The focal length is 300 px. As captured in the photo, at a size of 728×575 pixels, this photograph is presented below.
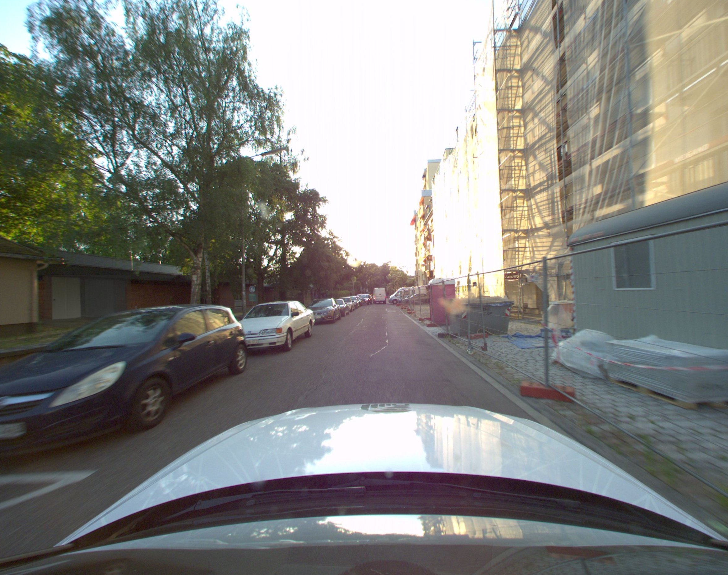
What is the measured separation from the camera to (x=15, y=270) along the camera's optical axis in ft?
43.2

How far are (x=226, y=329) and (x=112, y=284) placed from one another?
25408 mm

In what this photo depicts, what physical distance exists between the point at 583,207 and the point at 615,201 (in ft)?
6.73

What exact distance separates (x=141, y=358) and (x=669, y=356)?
6.55 meters

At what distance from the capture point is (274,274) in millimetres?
30940

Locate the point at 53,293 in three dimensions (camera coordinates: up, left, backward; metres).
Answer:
(-0.36, 19.76, -20.34)

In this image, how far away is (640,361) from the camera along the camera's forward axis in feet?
13.2

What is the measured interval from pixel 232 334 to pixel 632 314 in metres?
7.33

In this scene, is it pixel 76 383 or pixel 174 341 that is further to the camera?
pixel 174 341

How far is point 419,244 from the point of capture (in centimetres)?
6442

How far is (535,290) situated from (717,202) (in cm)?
1397

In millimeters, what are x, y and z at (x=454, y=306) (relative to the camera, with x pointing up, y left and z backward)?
(-677, -3333, -10798)

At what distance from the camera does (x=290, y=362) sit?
274 inches

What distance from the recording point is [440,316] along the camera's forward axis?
14140 millimetres

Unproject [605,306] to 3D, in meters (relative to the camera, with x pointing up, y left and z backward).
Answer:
(-0.36, -4.71, -5.55)

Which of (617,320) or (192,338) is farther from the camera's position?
(617,320)

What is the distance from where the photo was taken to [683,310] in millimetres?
4107

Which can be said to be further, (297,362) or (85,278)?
(85,278)

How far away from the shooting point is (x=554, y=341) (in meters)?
3.95

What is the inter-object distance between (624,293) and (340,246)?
54493 millimetres

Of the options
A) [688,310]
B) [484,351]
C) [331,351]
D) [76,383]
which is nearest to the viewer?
[76,383]

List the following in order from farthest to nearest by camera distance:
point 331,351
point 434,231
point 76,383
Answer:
1. point 434,231
2. point 331,351
3. point 76,383

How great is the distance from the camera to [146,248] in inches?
371
